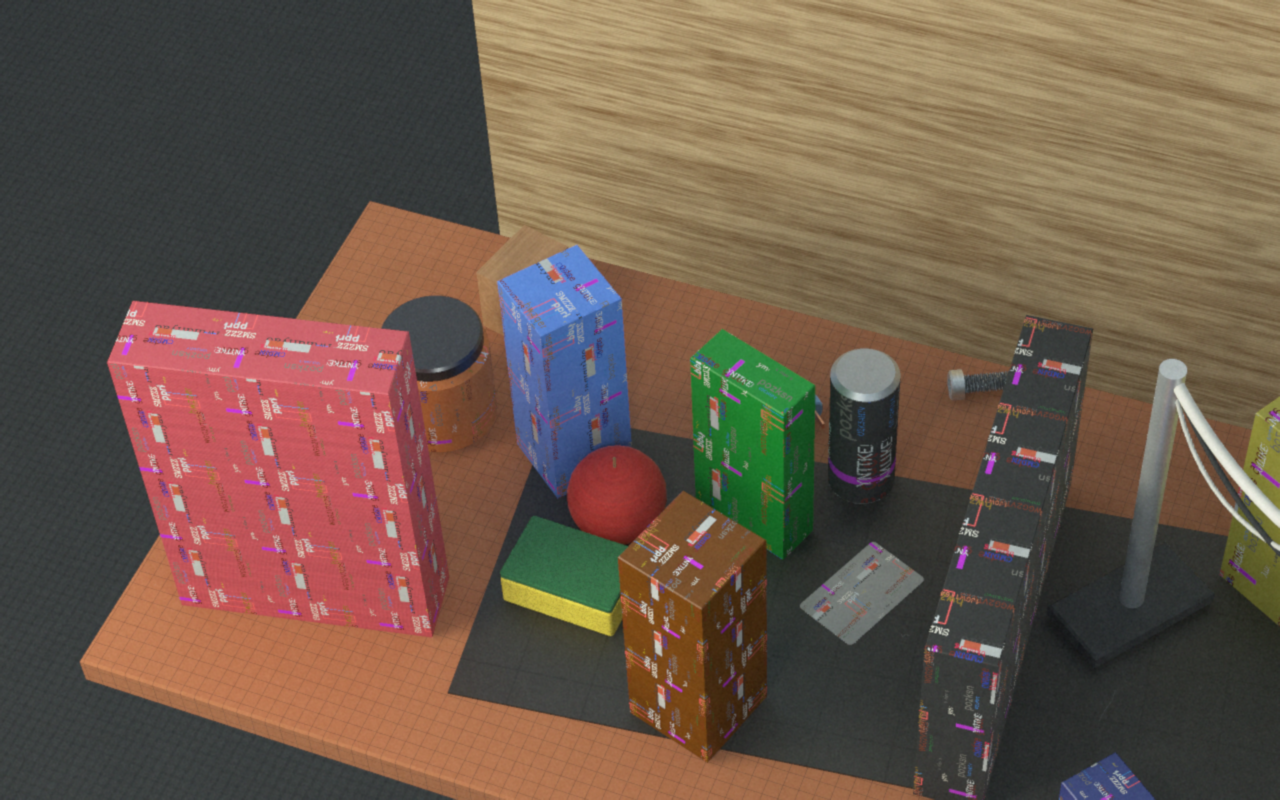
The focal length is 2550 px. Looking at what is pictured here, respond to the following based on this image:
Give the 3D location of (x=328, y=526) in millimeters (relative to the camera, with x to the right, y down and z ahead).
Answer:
(-228, 93, 1870)

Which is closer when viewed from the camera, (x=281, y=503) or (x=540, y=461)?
(x=281, y=503)

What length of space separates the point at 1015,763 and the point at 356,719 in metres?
0.490

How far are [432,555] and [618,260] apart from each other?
2.425 ft

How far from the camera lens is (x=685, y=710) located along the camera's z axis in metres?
1.841

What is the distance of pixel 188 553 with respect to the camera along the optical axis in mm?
1931

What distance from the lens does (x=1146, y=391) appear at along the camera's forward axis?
8.054 ft

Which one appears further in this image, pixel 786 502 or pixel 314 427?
pixel 786 502

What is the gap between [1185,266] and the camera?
231.2 centimetres

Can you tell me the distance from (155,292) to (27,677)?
59.1 cm

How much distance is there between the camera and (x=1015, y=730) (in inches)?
74.08

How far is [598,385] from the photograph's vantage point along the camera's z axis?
1.966 meters

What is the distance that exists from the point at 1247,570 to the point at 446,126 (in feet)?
5.721

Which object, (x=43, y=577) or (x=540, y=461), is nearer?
(x=540, y=461)

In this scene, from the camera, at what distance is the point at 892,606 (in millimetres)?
1957

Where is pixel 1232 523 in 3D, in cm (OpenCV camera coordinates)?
(44.4, 9.2, 191.2)

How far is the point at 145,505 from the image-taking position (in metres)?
3.040

